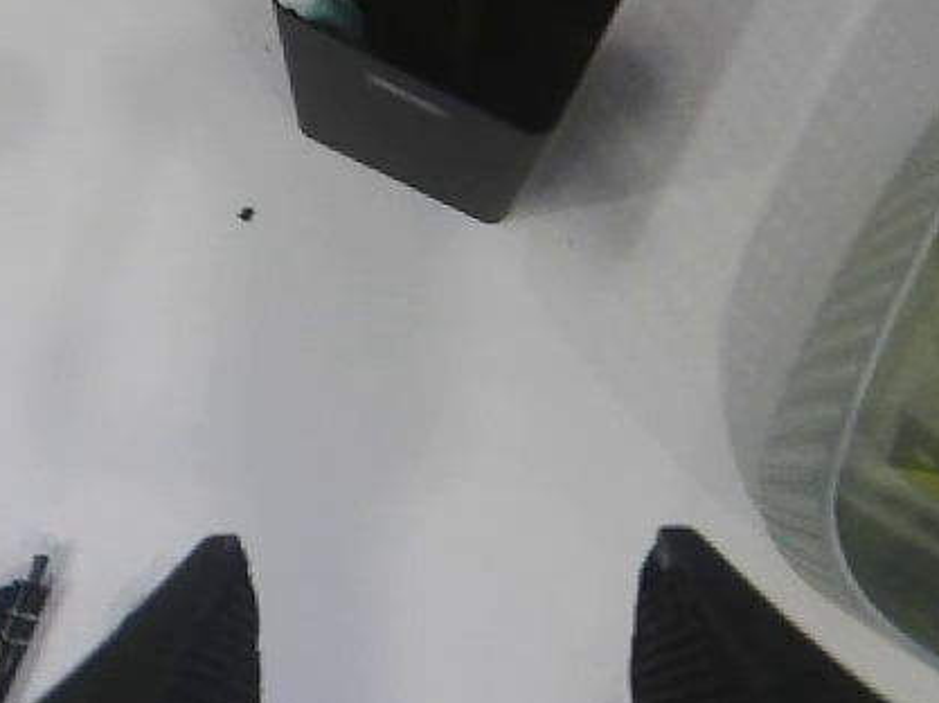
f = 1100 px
How far is the pen holder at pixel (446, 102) from the fingertips, broken down into sideways, up-down and forward-back? Answer: right 0.5 centimeters / up 1.4 centimeters / forward 16.1 centimeters
